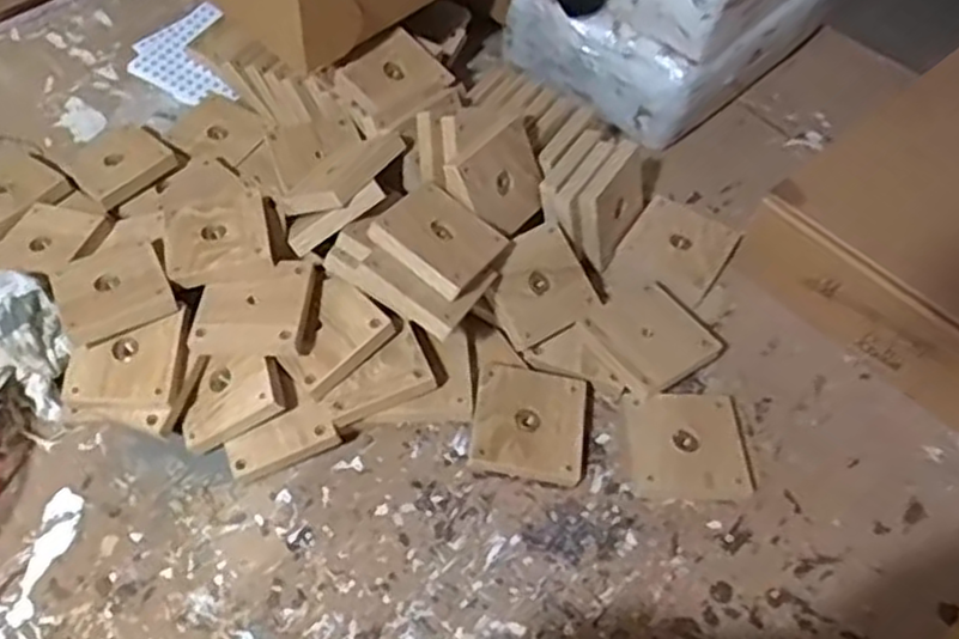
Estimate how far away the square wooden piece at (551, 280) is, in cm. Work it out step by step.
Edges: (516, 237), (569, 327)
Physical size ≈ 8.4 cm
Size in the image = √((569 − 516)² + (327 − 237)²) = 104 px
Focal length ≈ 850 px
Distance from the camera = focal length × physical size ÷ size in the image = 850 × 8.4 ÷ 104 = 68.7 cm
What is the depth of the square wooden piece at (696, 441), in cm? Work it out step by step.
Edges: (625, 449), (746, 450)
Physical size ≈ 9.1 cm
Size in the image = √((746 − 625)² + (450 − 449)²) = 121 px
Distance from the camera = focal length × physical size ÷ size in the image = 850 × 9.1 ÷ 121 = 63.9 cm
